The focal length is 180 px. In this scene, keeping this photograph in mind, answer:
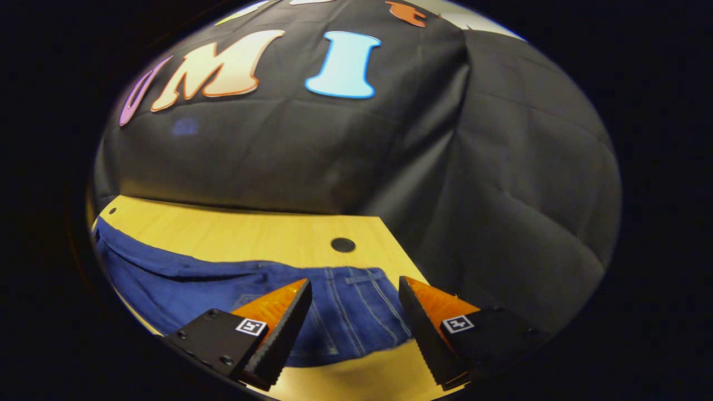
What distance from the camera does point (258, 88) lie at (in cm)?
27.6

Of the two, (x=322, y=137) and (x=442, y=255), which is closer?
(x=322, y=137)

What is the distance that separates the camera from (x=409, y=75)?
0.36m

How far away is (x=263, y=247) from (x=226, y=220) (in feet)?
0.49

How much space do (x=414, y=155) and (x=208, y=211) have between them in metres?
0.63

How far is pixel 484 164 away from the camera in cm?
46.7

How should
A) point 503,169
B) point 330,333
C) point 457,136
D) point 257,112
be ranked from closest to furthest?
point 330,333
point 257,112
point 503,169
point 457,136

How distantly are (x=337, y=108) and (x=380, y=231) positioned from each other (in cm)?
38.5

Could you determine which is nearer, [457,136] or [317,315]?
[317,315]

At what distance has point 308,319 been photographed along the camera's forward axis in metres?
0.18

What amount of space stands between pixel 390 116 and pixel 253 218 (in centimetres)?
46.5

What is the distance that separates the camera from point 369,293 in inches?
10.13

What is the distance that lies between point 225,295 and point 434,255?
747 millimetres

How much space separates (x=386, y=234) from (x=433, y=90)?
0.54m

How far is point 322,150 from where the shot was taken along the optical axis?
40.6 centimetres

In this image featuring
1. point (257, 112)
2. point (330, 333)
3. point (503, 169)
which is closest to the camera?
point (330, 333)

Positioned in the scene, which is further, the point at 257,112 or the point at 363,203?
the point at 363,203

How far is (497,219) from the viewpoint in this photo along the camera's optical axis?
450 mm

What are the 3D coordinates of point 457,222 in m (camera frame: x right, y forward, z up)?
(0.387, 0.596, -0.082)

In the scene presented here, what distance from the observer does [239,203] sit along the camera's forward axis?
0.40 meters

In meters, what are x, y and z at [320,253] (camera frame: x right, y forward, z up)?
(-0.070, 0.347, -0.116)

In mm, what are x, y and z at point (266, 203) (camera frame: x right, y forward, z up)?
(-231, 429, 0)

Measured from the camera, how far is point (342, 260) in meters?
0.34
